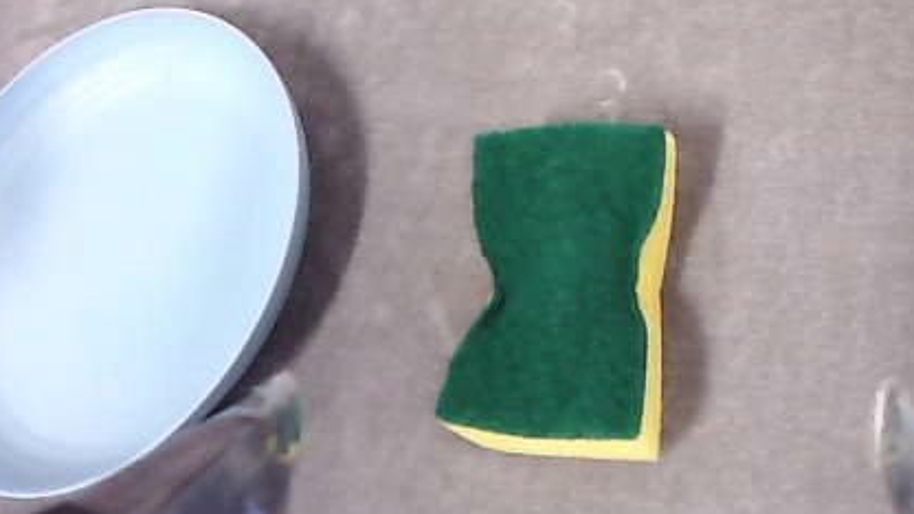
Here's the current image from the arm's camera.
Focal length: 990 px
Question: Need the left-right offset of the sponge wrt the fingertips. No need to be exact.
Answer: 0.01 m to the left.

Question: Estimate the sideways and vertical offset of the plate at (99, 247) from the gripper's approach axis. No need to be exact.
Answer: 0.20 m to the left, 0.09 m down.

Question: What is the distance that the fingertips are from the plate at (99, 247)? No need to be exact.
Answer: 0.35 m.

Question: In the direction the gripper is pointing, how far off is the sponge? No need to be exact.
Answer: 0.16 m.

